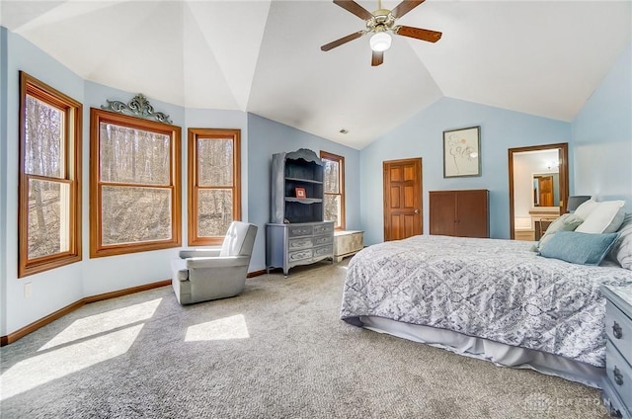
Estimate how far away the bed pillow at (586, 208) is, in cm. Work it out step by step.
Edges: (594, 197), (578, 218)
Physical span ≈ 23.7 cm
Span in the image = √((594 - 578)² + (218 - 197)²) = 26 px
Focal length ≈ 280 px
Depth = focal length × physical span / span in the image = 280 × 23.7 / 26 = 255.2 cm
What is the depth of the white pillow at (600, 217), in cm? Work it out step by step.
Edges: (575, 231), (625, 201)
Physical span ≈ 42.9 cm
Span in the image = √((625 - 575)² + (231 - 201)²) = 58 px
Depth = focal length × physical span / span in the image = 280 × 42.9 / 58 = 207.1 cm
